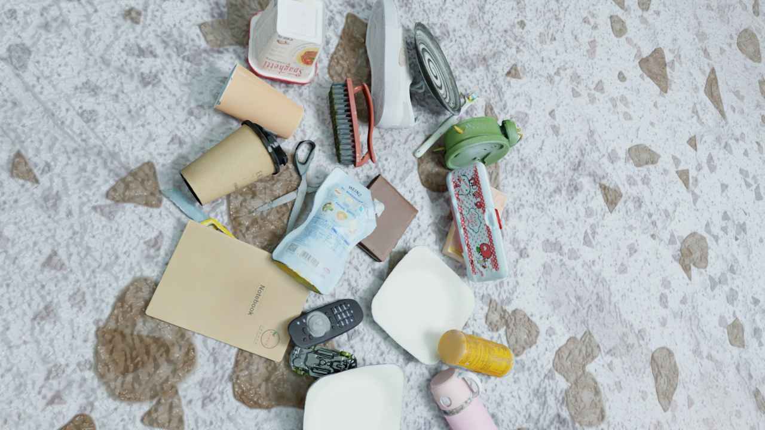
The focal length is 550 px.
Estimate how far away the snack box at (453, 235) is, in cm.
101.1
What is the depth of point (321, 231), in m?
0.84
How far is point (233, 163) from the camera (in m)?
0.77
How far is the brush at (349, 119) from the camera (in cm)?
92.2
